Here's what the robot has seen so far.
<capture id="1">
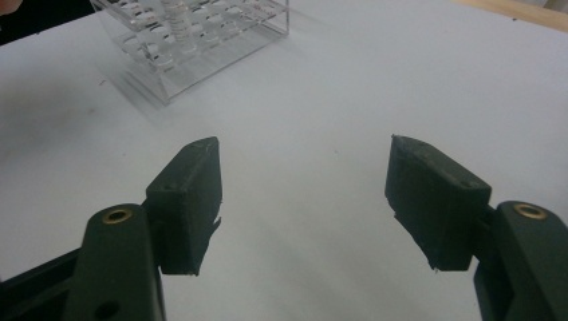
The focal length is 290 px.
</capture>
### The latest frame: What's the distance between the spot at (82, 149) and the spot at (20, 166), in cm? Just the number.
4.4

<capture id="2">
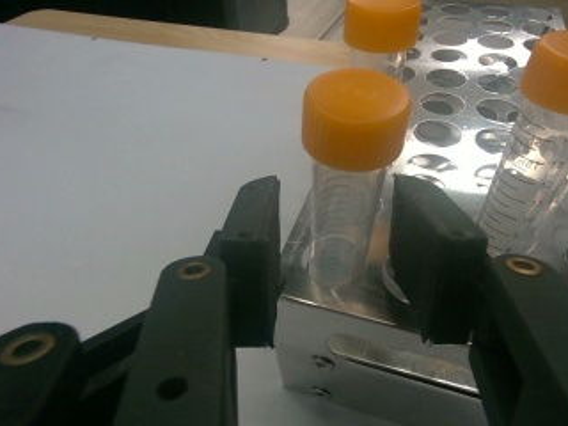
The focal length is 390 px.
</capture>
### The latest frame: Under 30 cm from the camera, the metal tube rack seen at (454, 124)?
yes

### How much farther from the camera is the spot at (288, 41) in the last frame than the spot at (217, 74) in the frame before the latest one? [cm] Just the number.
15.5

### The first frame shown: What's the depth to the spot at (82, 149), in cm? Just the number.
23.0

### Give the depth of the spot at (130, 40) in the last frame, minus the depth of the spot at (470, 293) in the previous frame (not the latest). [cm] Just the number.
31.2

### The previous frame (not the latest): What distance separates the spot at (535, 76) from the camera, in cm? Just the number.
25.8

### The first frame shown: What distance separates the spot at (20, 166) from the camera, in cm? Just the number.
22.1

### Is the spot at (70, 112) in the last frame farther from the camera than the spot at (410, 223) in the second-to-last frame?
yes

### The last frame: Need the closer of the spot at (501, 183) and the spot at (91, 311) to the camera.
spot at (501, 183)

